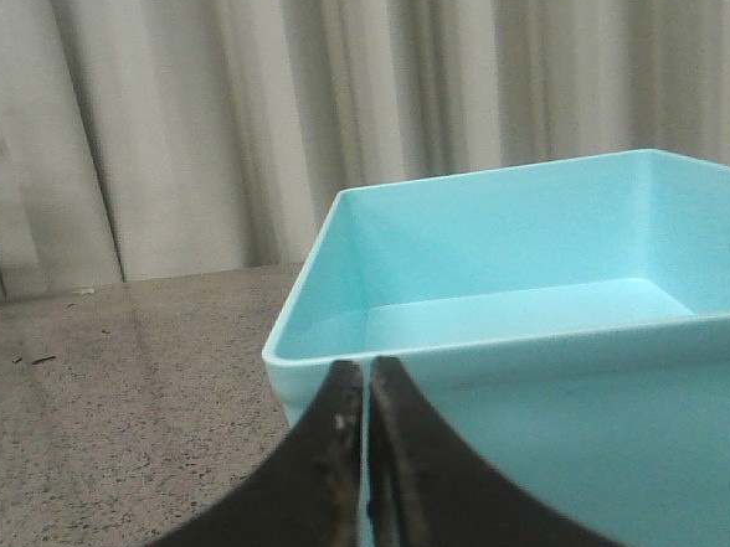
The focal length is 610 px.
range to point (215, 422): 36.0 cm
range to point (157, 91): 61.6 cm
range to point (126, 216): 67.1 cm
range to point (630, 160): 44.7 cm
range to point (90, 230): 66.2 cm
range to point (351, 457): 7.9 cm
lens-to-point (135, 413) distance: 38.4 cm
